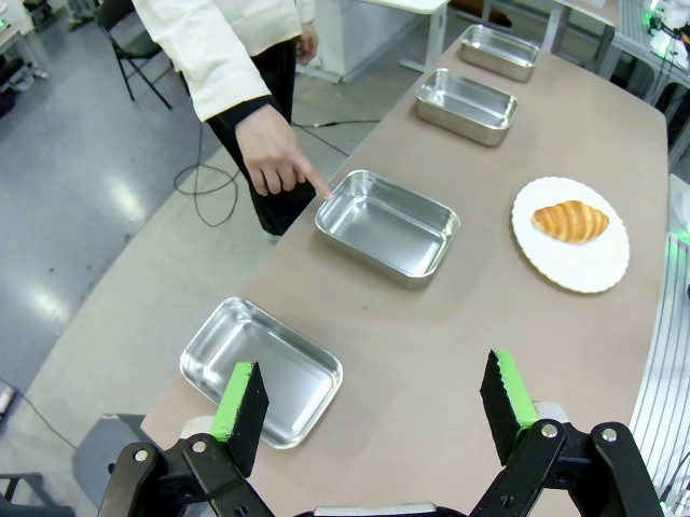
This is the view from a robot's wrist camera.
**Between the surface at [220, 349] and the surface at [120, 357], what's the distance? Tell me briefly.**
roughly 1.27 m

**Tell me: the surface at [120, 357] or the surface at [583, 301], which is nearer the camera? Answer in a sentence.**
The surface at [583, 301] is closest.

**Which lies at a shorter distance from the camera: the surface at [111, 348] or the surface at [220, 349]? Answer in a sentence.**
The surface at [220, 349] is closer.

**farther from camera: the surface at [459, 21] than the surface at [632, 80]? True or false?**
true

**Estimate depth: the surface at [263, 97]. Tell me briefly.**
About 0.53 m.

